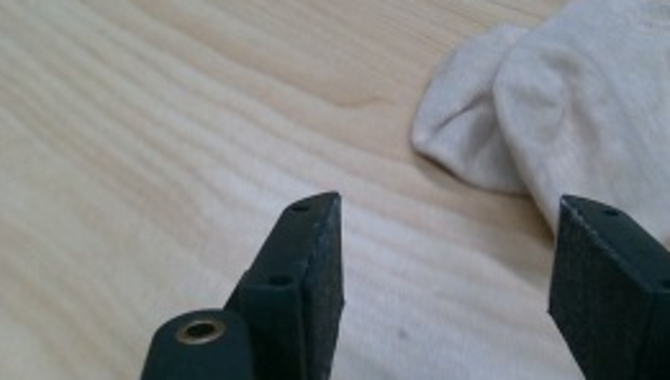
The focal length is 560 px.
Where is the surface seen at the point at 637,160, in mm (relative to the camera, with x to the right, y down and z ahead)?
(94, -9, 163)

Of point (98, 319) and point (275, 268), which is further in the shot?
point (98, 319)

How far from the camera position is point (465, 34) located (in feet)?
0.730

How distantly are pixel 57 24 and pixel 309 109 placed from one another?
9.8 cm

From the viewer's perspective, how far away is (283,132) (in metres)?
0.185

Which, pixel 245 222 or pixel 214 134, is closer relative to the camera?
pixel 245 222

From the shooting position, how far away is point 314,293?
79mm

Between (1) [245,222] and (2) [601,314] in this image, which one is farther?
(1) [245,222]

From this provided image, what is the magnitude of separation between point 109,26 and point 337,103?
8.9 centimetres

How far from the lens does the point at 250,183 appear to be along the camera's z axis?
0.562ft

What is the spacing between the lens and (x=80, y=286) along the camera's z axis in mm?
149

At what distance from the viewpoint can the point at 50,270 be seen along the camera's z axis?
0.498ft

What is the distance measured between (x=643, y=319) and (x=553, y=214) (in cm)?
9.1

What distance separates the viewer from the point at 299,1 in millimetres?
231

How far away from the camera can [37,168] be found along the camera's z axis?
0.173m

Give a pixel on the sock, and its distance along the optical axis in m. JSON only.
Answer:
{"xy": [653, 106], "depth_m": 0.181}

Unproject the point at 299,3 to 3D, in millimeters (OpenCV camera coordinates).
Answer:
(-13, -74, 230)

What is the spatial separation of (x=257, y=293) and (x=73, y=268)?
9.9 centimetres
